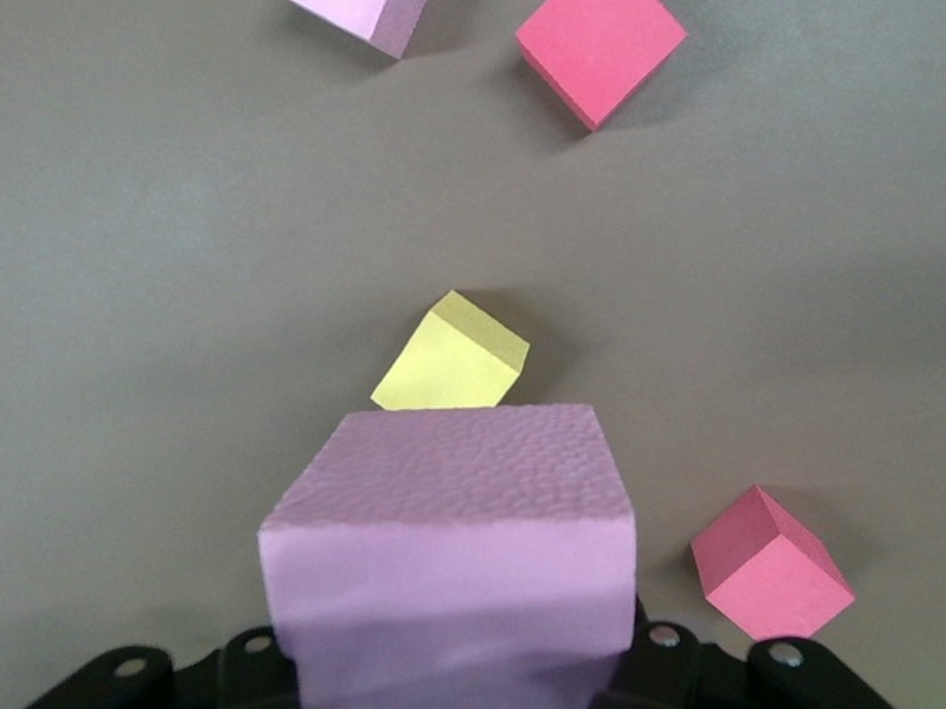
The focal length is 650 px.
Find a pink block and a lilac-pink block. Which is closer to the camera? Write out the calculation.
Pink block: at (770, 573), depth ≈ 36.9 cm
Lilac-pink block: at (446, 539), depth ≈ 9.9 cm
Depths: 9.9 < 36.9
Closer to the camera: lilac-pink block
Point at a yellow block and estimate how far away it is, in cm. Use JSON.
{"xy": [462, 359], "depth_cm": 35.5}
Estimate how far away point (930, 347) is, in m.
0.386
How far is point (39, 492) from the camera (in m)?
0.476
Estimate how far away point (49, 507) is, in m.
0.479
